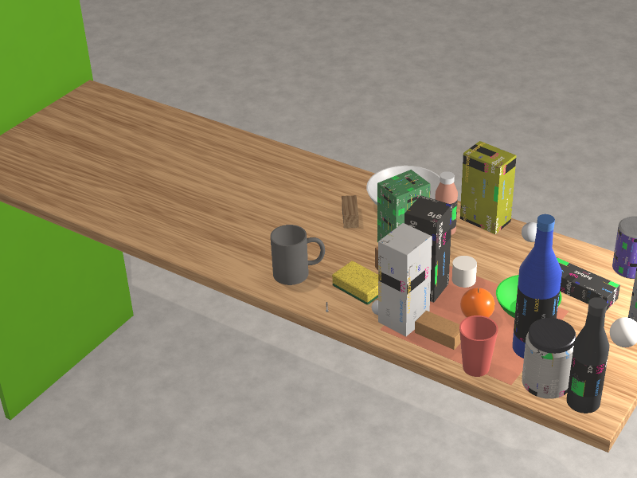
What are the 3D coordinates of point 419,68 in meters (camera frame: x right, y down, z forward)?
(0.427, -0.720, 4.816)

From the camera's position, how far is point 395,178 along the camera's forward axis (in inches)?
93.19

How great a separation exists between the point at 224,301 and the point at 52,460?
0.785m

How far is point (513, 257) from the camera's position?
2.390m

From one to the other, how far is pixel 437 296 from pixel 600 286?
0.322m

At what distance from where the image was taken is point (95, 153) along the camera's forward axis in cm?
277.4

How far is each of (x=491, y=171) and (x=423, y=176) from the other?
0.248 meters

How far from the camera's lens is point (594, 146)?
4283 mm

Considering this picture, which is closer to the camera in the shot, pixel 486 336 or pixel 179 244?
pixel 486 336

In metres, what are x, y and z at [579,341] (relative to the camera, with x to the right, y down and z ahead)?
(0.448, 0.176, 1.953)

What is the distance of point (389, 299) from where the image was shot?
2180 mm

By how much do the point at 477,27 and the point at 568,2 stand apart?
502 mm

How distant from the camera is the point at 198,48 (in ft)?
16.518

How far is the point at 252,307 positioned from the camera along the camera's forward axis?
11.807ft

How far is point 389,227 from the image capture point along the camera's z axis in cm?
237.8

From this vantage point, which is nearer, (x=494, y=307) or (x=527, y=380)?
(x=527, y=380)

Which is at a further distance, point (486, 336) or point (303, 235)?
point (303, 235)
